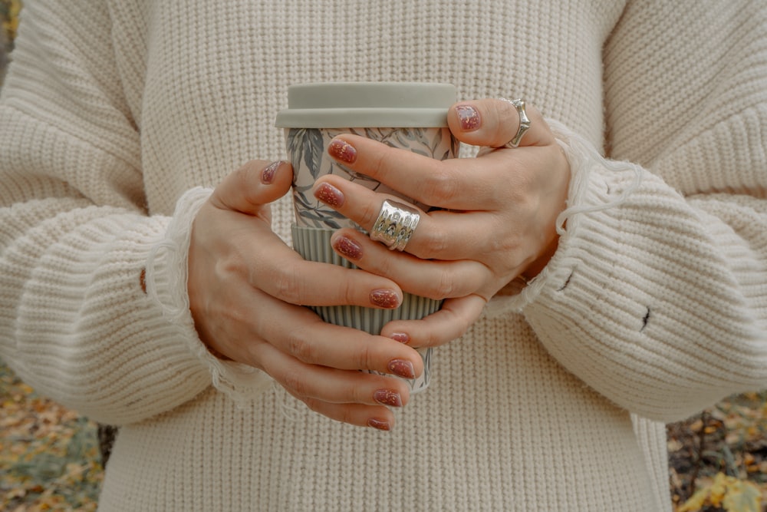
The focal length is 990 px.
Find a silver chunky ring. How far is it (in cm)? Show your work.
Position in the image: (395, 225)
Opposite edges: (383, 243), (407, 206)
Size in pixels = sqrt((407 - 383)^2 + (243 - 206)^2) = 44 px
Physical size: about 2.2 cm
Depth = focal length * physical size / size in pixels = 990 * 2.2 / 44 = 49.5 cm
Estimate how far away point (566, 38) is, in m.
0.714
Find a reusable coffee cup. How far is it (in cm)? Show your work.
Position in the image: (313, 160)
Opposite edges: (361, 82), (412, 391)
Size in pixels = sqrt((412 - 361)^2 + (391 - 82)^2) = 313 px
Physical size: about 15.5 cm
Depth = focal length * physical size / size in pixels = 990 * 15.5 / 313 = 49.0 cm
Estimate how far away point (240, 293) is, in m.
0.543
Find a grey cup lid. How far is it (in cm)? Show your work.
Position in the image: (367, 105)
Opposite edges: (277, 114), (455, 100)
Size in pixels = sqrt((455 - 277)^2 + (114 - 100)^2) = 179 px
Physical size: about 8.6 cm
Depth = focal length * physical size / size in pixels = 990 * 8.6 / 179 = 47.6 cm
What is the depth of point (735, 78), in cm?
68.1
